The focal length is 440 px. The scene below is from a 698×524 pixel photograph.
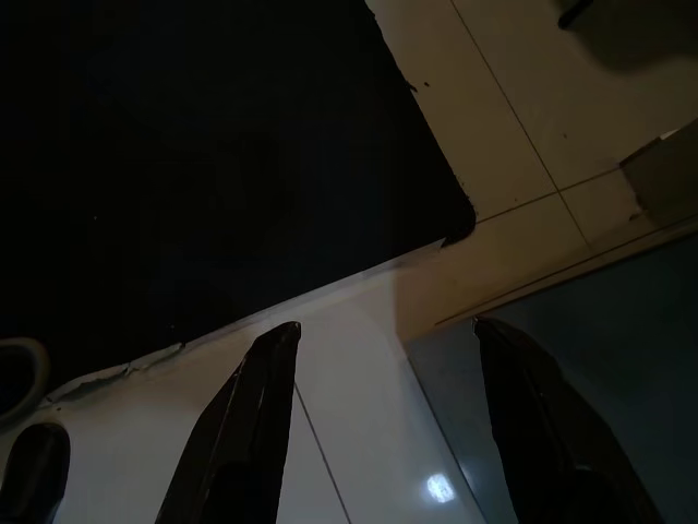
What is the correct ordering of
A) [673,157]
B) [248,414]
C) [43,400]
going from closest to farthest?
[248,414] → [43,400] → [673,157]

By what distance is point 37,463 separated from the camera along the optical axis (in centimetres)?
56.5

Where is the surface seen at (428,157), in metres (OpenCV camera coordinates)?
(0.148, -0.187, 0.834)

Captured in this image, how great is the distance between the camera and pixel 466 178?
841 mm

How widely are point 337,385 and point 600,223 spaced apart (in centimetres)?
60.7

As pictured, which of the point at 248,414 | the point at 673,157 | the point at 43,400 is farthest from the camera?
the point at 673,157

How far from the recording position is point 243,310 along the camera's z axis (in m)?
0.68

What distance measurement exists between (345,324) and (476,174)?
39.3 cm

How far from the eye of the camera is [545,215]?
849 millimetres

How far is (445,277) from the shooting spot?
0.77 m

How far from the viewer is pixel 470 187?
83.7cm

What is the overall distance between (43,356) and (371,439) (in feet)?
1.56

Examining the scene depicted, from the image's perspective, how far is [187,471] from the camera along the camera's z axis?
68 millimetres

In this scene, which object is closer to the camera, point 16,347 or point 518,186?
point 16,347

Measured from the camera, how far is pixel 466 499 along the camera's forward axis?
655mm

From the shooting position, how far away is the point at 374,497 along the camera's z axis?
63.3 cm

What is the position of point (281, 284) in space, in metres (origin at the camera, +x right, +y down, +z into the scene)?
(-0.107, 0.043, 0.702)

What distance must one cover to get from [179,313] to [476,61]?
76.8 centimetres

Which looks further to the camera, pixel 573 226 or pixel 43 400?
pixel 573 226

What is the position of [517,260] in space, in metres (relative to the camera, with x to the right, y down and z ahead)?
(0.308, 0.006, 0.809)

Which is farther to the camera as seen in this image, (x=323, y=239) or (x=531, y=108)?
(x=531, y=108)

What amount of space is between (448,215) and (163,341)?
51.9 centimetres

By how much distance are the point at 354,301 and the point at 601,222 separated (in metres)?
0.53
